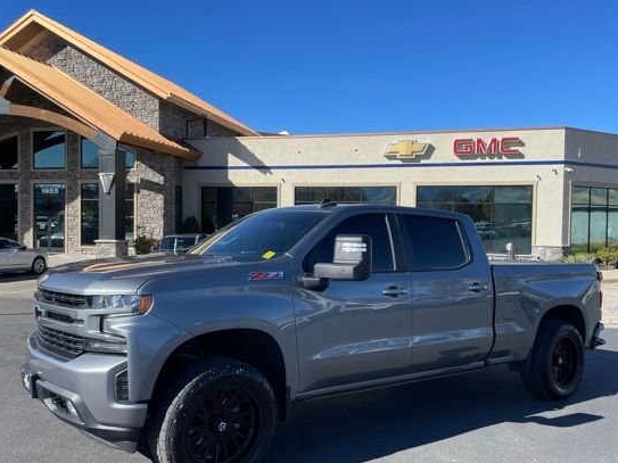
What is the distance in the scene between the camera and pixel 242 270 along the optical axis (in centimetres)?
422

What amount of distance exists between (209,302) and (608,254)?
25.0 metres

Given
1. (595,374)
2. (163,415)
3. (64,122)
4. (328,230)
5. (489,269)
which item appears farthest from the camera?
(64,122)

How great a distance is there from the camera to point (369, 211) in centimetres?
510

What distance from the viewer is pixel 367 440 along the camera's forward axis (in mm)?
5001

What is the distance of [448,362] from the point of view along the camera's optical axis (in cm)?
534

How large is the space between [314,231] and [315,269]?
17.5 inches

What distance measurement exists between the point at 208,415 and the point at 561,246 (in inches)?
938

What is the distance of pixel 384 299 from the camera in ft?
15.8

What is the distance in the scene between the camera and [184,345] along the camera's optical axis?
4.03 meters

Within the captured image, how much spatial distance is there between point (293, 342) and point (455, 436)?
5.93 feet

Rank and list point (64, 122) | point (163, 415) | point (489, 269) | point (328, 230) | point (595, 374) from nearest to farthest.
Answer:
point (163, 415) → point (328, 230) → point (489, 269) → point (595, 374) → point (64, 122)

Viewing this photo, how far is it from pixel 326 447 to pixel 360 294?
1241mm

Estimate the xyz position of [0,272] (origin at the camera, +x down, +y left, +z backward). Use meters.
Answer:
(1.28, 9.65, -19.39)

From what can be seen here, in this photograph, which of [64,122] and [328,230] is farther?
[64,122]

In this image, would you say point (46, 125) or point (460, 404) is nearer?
point (460, 404)

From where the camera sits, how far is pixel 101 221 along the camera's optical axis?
2243 cm

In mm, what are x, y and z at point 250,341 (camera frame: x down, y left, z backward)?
(773, 407, -4371)

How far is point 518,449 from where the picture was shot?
4840 millimetres

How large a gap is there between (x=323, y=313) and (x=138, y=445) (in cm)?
155

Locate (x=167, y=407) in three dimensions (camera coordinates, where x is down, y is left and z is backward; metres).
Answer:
(1.08, 0.86, -3.80)

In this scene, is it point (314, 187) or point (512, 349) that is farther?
point (314, 187)

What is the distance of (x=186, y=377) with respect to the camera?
389 cm
